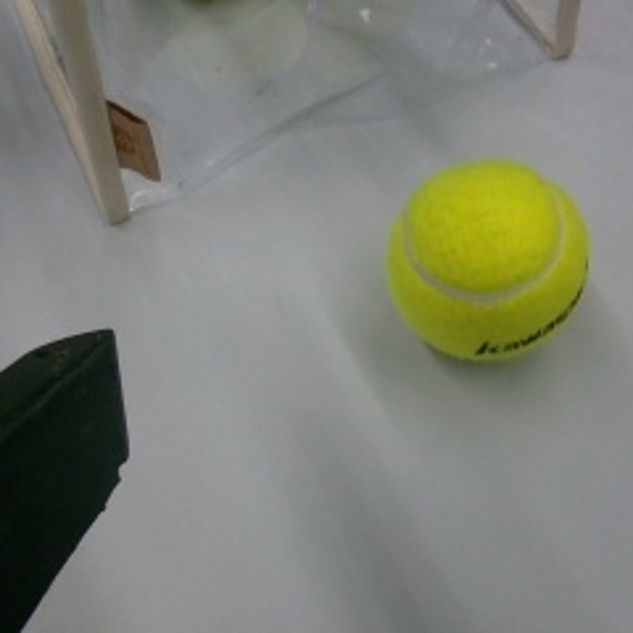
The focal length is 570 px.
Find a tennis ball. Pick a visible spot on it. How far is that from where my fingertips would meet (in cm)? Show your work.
Where the fingertips would meet: pixel (397, 359), depth: about 11.2 cm
Tennis ball: pixel (486, 241), depth: about 16.4 cm
Forward = object depth - fingertip depth = 16.4 - 11.2 = 5.2 cm
Right of the fingertips: about 3.0 cm
Down from the fingertips: about -3.0 cm
Total distance = sqrt(forward^2 + right^2 + down^2) = sqrt(5.2^2 + 3.0^2 + (-3.0)^2) = 6.7 cm
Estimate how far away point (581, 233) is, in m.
0.175
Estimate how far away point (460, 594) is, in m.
0.177
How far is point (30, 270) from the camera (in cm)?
24.0
